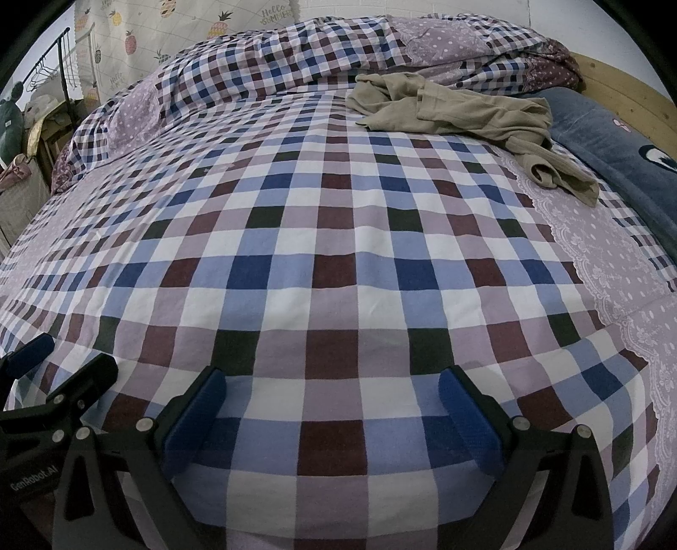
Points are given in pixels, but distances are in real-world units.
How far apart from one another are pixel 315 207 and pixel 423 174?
0.370 ft

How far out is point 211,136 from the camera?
350 mm

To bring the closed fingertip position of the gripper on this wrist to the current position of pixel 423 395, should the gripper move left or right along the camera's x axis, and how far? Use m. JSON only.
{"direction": "right", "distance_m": 0.038}

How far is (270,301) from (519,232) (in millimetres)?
194

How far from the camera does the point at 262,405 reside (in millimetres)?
104

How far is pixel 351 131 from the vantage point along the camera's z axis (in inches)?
11.08

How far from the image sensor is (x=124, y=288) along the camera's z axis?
0.143m

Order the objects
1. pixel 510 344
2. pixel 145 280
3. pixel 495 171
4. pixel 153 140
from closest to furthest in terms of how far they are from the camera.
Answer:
pixel 510 344 → pixel 145 280 → pixel 495 171 → pixel 153 140

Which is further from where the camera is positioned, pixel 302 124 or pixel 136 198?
pixel 302 124

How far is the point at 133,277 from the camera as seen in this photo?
14.9 cm

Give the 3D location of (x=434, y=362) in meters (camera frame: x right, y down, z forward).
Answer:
(0.048, 0.033, 0.114)

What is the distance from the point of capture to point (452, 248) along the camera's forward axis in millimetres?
159

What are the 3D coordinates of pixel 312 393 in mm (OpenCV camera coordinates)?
(-9, 43, 108)

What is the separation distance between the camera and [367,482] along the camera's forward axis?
0.082 m

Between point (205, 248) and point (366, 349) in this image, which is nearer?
point (366, 349)

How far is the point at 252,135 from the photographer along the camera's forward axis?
0.299 m

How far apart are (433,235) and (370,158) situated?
117mm

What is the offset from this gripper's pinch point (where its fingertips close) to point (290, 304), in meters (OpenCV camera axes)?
(-0.023, -0.030, 0.006)

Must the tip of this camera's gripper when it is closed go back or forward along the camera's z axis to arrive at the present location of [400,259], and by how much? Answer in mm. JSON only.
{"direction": "forward", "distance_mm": 24}

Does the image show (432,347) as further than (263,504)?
Yes

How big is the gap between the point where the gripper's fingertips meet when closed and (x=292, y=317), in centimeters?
3.3

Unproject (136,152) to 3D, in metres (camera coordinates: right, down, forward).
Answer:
(-0.483, -0.342, 0.428)

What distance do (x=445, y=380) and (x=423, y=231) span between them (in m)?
0.106

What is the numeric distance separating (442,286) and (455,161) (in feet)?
0.589

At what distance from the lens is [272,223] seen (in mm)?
172

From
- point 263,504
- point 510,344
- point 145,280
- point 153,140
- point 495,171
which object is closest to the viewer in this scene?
point 263,504

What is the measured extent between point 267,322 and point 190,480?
0.090 m
